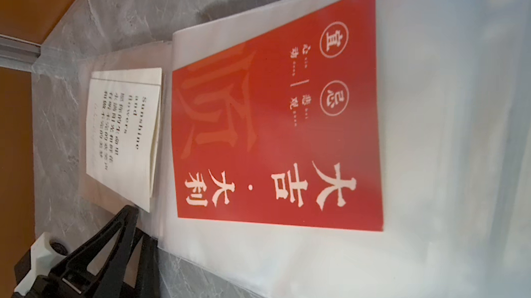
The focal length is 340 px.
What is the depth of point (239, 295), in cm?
22.5
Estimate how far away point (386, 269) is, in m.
0.139
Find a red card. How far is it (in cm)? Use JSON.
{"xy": [274, 104], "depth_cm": 17.6}
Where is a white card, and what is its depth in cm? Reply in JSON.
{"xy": [123, 91], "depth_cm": 31.6}
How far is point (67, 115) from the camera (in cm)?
47.6
